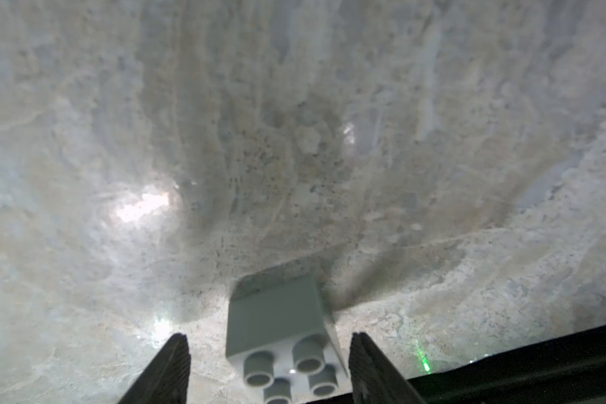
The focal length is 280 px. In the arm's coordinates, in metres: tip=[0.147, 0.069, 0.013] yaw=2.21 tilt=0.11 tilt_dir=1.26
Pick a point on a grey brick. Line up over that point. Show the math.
Grey brick: pixel (281, 332)
Where the gripper would land: (267, 348)
Error right in the image: about 0.005 m
Error up in the image: about 0.018 m
Image right, in the arm's axes = (cos(yaw), sin(yaw)) = (cos(2.21), sin(2.21)) = (-0.597, 0.803)
Image up, in the arm's axes = (-sin(yaw), cos(yaw)) = (-0.803, -0.597)
Move = error right * image right + error up * image up = 0.005 * (-0.597, 0.803) + 0.018 * (-0.803, -0.597) = (-0.017, -0.007) m
New position = tip + move = (0.147, 0.069) + (-0.017, -0.007) = (0.130, 0.062) m
Distance to move = sqrt((-0.017)^2 + (-0.007)^2) = 0.018 m
Already lined up (within 0.02 m)? 0.018 < 0.02, so yes
